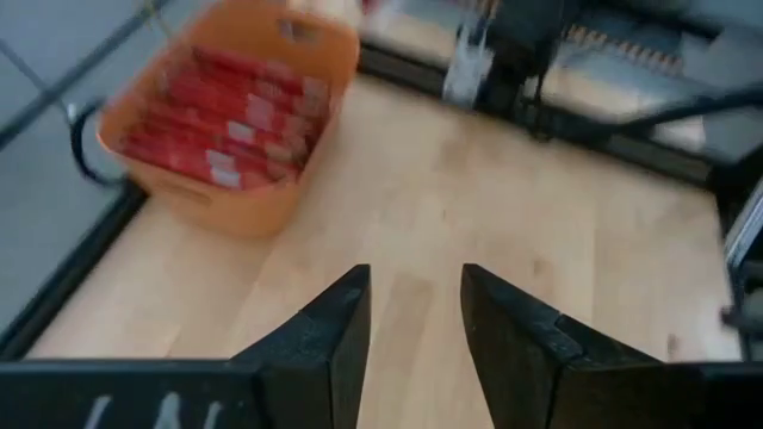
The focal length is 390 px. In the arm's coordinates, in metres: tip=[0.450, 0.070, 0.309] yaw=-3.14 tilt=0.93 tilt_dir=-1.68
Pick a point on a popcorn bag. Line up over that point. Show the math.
Popcorn bag: pixel (218, 124)
Spot straight below the gripper: (349, 412)
Error right in the picture ≈ -0.150 m
Error up in the picture ≈ 0.243 m
Picture right, in the arm's axes = (cos(yaw), sin(yaw)) = (cos(-3.14), sin(-3.14)) = (-1.000, -0.002)
Picture up, in the arm's axes = (-sin(yaw), cos(yaw)) = (0.002, -1.000)
Move = error right · picture right + error up · picture up = -0.150 · (-1.000, -0.002) + 0.243 · (0.002, -1.000) = (0.150, -0.243) m
Goal = tip + move = (0.450, 0.070) + (0.150, -0.243) = (0.600, -0.173) m
Length of the move = √(0.150² + (-0.243)²) = 0.286 m
Already lined up (within 0.02 m)? 0.286 ≥ 0.02, so no
